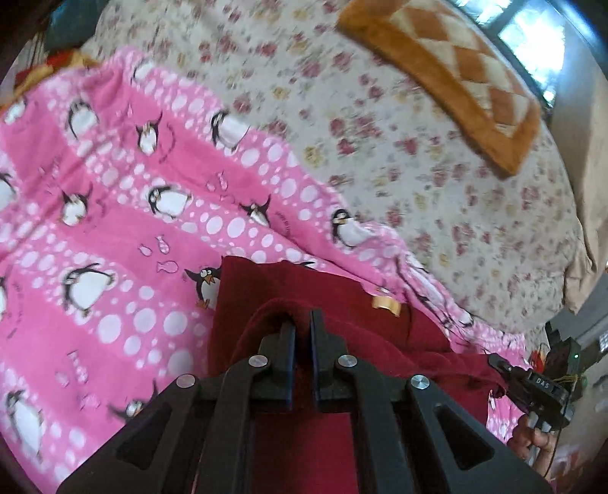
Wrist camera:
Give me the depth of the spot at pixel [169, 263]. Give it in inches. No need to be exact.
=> 7 inches.
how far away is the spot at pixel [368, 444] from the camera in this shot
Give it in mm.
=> 44 millimeters.
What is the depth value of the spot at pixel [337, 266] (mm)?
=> 302 millimeters.
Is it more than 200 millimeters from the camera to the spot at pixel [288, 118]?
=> Yep.
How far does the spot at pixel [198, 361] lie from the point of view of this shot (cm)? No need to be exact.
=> 15 centimeters.
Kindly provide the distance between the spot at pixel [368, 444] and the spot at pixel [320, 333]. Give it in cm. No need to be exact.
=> 6 centimeters.
